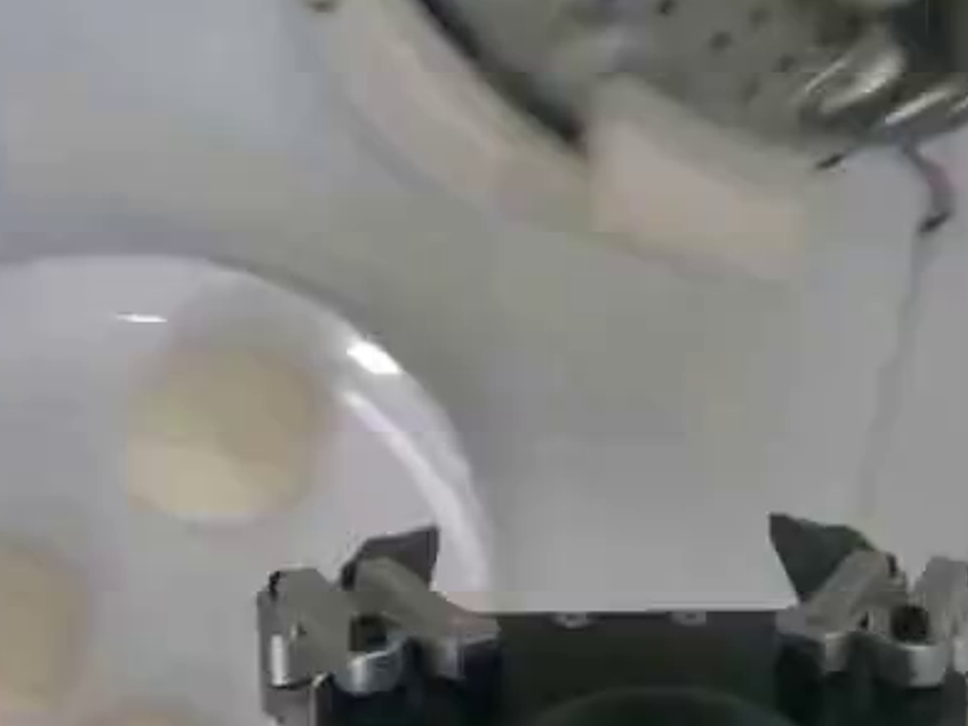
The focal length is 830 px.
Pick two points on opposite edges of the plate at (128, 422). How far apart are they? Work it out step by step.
Physical span ≈ 19.2 cm
Edges: (128, 258), (128, 704)
Span in the image = 704 - 258 = 446 px
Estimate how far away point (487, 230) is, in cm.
43.5
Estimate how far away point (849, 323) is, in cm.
54.3
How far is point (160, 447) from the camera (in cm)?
35.8
